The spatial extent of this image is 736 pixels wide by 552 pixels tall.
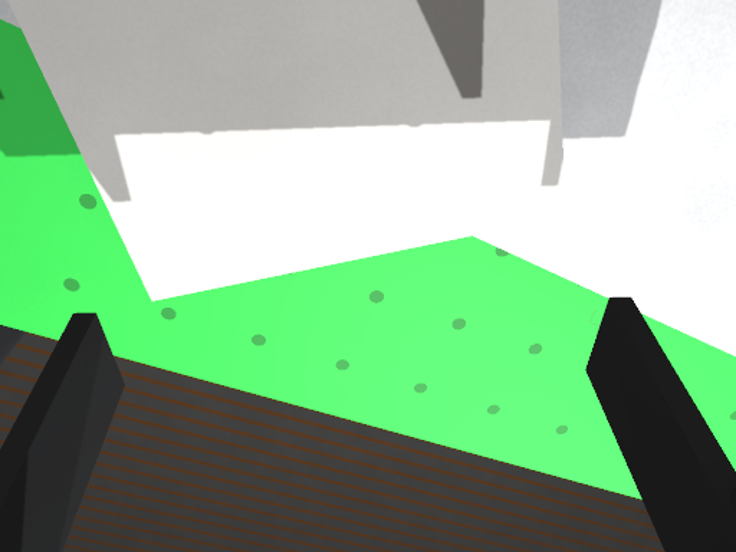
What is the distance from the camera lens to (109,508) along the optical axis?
130.7 centimetres

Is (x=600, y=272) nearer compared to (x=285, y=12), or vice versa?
(x=285, y=12)

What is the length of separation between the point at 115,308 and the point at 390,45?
0.281ft

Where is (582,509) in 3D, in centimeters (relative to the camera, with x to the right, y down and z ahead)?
(51.1, 55.5, 138.9)

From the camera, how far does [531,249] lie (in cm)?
13.4

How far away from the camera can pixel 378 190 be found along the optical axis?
0.401 feet

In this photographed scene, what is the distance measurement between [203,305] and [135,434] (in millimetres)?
1190

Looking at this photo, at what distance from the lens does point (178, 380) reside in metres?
1.13

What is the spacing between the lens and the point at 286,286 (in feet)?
0.45

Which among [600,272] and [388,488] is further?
[388,488]

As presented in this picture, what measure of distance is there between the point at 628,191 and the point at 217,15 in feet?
0.30

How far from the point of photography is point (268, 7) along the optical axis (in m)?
0.10

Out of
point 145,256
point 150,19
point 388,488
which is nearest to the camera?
point 150,19

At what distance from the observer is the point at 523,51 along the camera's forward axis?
0.359ft

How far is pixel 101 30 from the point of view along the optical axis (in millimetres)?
104

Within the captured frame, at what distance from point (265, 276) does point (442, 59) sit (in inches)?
2.33

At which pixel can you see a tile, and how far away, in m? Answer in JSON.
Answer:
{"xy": [304, 125], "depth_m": 0.115}

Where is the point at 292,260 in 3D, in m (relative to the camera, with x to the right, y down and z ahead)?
(-0.017, -0.003, 0.130)
